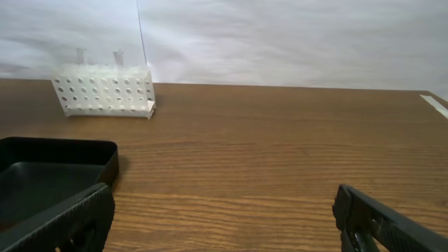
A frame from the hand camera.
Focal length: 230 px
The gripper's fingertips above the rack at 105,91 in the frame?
no
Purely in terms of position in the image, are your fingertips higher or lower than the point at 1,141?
lower
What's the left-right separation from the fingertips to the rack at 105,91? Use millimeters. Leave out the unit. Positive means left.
250
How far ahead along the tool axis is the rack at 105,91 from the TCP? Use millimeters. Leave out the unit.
322
